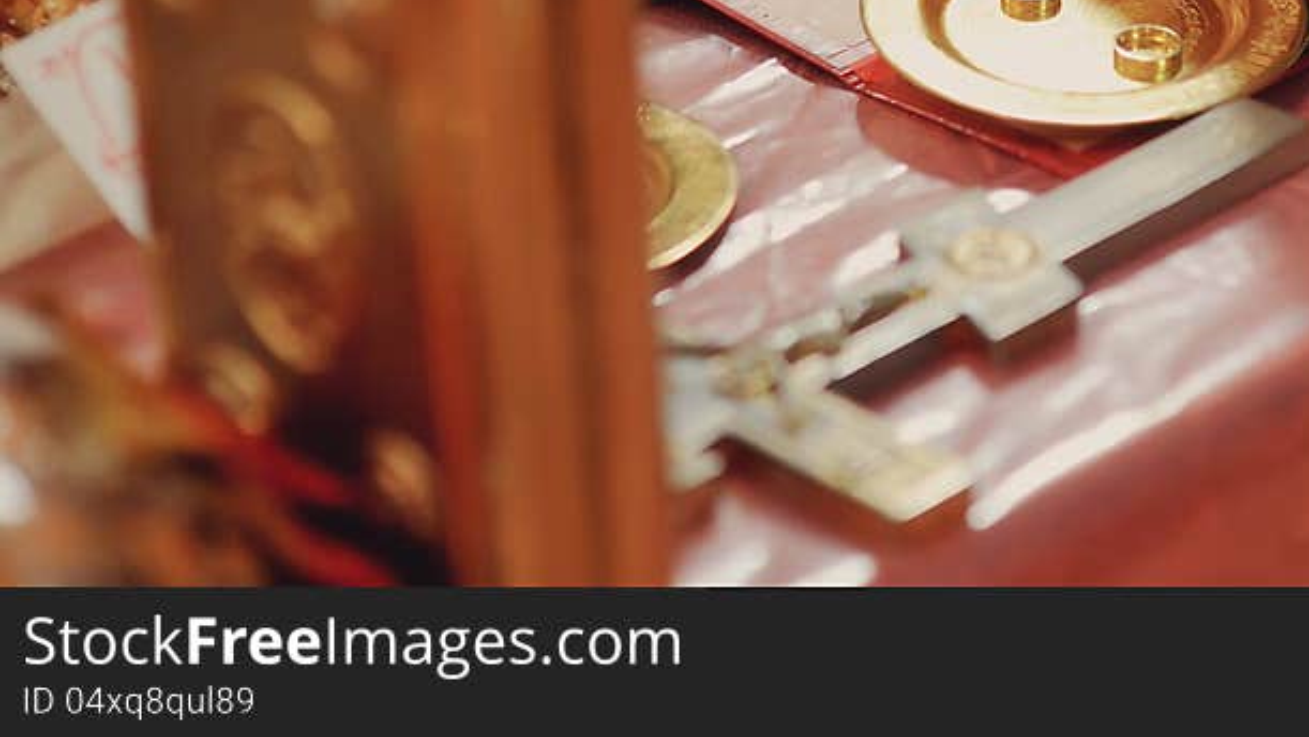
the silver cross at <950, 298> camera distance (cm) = 111.2
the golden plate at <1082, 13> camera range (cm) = 126.9
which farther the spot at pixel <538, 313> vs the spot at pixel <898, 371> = spot at pixel <898, 371>
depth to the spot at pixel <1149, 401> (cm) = 108.8
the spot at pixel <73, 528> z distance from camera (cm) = 95.2
